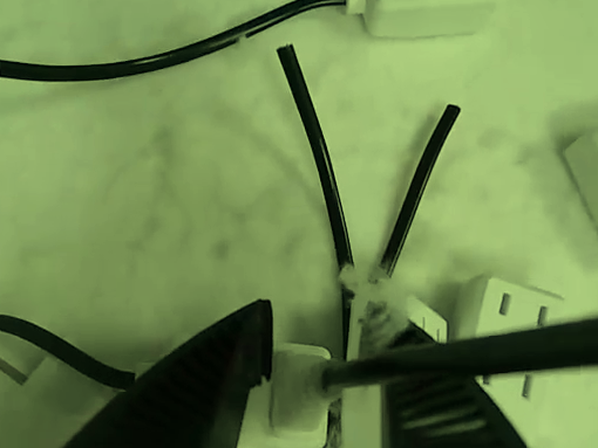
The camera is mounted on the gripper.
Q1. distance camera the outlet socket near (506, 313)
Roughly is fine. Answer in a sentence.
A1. Measured from the camera, the outlet socket near (506, 313) is 164 mm away.

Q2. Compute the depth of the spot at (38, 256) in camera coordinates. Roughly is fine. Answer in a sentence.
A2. Looking through the camera, the spot at (38, 256) is about 179 mm away.

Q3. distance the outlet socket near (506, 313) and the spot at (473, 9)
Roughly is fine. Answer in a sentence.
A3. The Euclidean distance from the outlet socket near (506, 313) to the spot at (473, 9) measures 109 mm.

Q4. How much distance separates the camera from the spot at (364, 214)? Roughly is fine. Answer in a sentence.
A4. The spot at (364, 214) is at a depth of 191 mm.

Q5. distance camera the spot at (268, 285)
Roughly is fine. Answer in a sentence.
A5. The range from the camera to the spot at (268, 285) is 182 mm.

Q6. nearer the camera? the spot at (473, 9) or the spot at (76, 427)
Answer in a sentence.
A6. When the spot at (473, 9) and the spot at (76, 427) are compared by distance to the camera, the closer is the spot at (76, 427).

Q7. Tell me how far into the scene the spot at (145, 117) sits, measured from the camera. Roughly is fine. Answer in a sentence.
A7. Looking through the camera, the spot at (145, 117) is about 197 mm away.

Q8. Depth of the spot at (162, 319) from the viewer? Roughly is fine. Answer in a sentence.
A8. Seen from the camera, the spot at (162, 319) lies at a depth of 176 mm.

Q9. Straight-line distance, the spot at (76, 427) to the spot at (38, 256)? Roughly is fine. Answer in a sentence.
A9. The 3D distance between the spot at (76, 427) and the spot at (38, 256) comes to 57 mm.

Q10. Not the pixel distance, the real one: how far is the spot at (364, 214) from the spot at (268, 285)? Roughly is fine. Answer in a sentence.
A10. Measured point to point, the spot at (364, 214) and the spot at (268, 285) are 43 mm apart.

